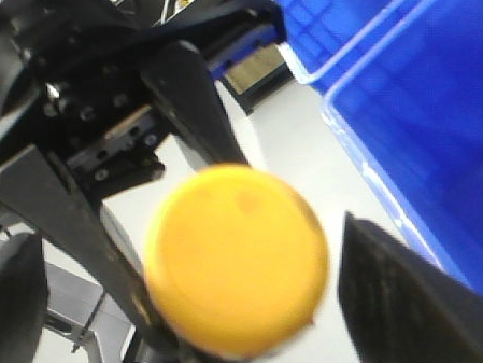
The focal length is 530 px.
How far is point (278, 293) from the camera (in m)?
0.100
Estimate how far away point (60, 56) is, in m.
0.183
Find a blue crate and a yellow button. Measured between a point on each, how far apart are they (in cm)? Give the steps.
Blue crate: pixel (429, 112), depth ≈ 51.4 cm
Yellow button: pixel (236, 255), depth ≈ 10.4 cm
Gap across the image ≈ 23.1 cm
Depth gap = 51.4 − 10.4 = 41.0 cm
Total distance = √(gap across the image² + depth gap²) = √(23.1² + 41.0²) = 47.1 cm
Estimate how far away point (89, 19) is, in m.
0.191
